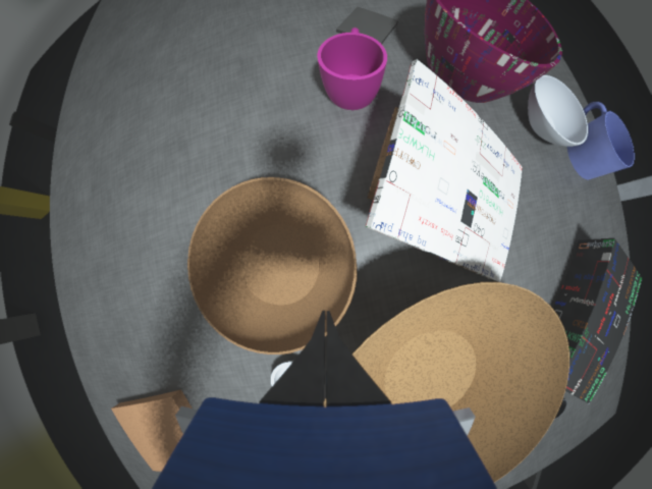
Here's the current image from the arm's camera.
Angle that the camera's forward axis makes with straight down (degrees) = 5
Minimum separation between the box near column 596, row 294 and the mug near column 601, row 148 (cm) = 10.4
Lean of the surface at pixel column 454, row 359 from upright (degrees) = 90
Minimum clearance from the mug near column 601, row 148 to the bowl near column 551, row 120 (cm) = 0.6
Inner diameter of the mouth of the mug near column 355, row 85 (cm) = 6.6
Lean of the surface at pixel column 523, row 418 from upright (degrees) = 31
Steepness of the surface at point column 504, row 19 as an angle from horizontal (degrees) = 81
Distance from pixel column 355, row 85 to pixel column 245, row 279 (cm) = 24.4
